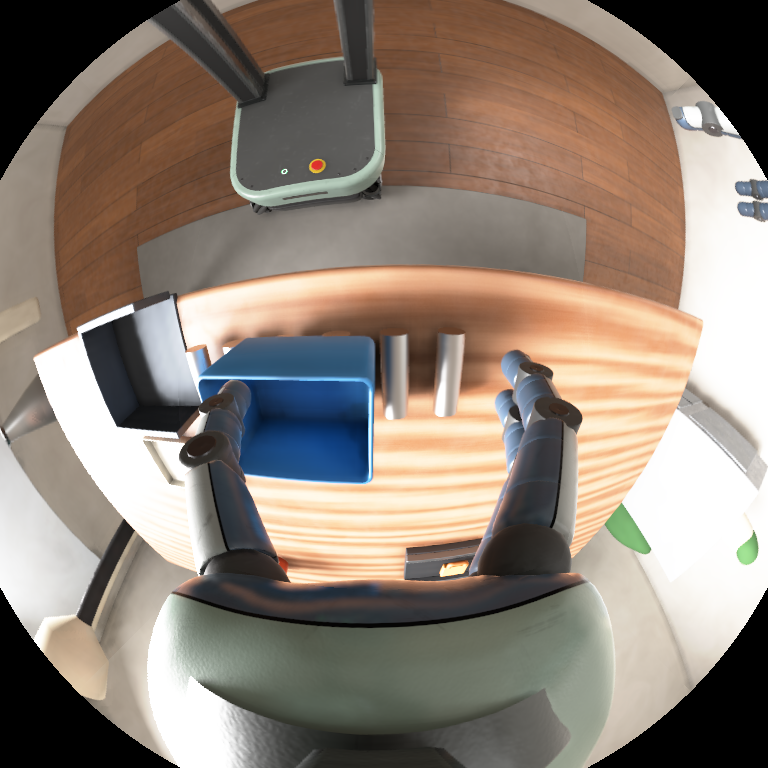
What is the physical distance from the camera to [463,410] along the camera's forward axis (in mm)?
299

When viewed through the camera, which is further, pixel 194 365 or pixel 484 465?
pixel 484 465

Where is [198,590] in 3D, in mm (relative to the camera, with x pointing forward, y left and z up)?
(26, 31, -34)

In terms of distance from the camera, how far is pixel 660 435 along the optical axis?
36.8 cm

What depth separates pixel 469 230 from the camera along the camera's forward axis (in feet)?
2.83

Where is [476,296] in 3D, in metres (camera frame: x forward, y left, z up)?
(0.237, -0.091, 0.086)

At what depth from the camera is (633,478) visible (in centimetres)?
43.3

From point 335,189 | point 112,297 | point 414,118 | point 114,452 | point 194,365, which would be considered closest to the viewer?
point 194,365

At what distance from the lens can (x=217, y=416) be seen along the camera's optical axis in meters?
0.09

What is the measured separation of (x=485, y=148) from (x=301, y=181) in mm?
762

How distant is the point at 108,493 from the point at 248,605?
95.9 cm

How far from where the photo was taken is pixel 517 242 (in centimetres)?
87.6

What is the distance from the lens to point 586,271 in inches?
36.60

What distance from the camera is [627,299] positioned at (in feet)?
0.76

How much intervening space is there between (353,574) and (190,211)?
58.05 inches

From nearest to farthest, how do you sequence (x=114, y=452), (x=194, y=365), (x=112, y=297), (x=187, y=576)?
(x=194, y=365)
(x=114, y=452)
(x=112, y=297)
(x=187, y=576)

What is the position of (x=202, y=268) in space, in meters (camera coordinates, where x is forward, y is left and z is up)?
(0.871, 0.790, 0.502)

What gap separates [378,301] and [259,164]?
73.2cm

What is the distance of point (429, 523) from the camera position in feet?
1.34

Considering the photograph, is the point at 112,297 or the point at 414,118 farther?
the point at 112,297

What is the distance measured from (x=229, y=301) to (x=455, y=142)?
1.08 metres

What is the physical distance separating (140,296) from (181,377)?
4.217 feet

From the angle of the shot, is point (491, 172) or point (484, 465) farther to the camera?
point (491, 172)
